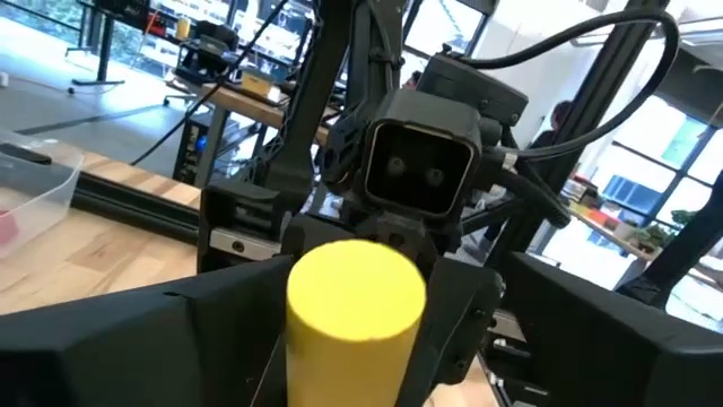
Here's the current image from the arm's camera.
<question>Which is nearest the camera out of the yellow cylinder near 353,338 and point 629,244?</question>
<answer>yellow cylinder near 353,338</answer>
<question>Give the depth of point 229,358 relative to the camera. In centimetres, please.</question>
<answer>7.0</answer>
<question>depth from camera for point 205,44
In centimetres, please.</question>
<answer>327.1</answer>
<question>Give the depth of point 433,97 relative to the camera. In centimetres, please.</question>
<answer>17.1</answer>
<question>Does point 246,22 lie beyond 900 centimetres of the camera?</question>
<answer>Nope.</answer>
